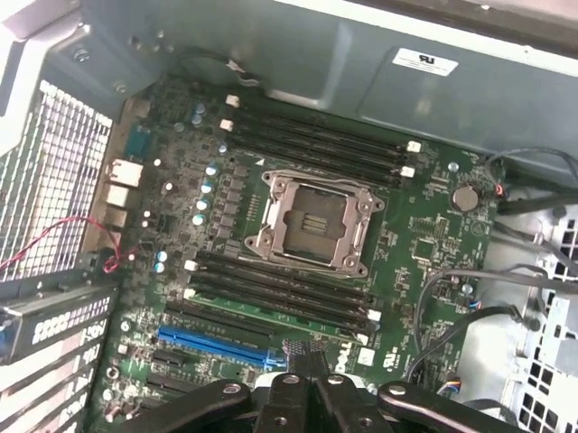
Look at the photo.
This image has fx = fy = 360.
point <450, 244> depth value (centimeters) = 29.5
point <265, 164> depth (from camera) (centimeters) = 29.9
camera-to-point <245, 363> distance (centimeters) = 29.5
measured depth of point <398, 287> (centimeters) = 29.5
point <256, 297> z distance from camera (centimeters) = 29.3
depth of point <238, 221> (centimeters) = 29.7
true distance point <398, 287> to point <238, 221> (centimeters) = 14.4
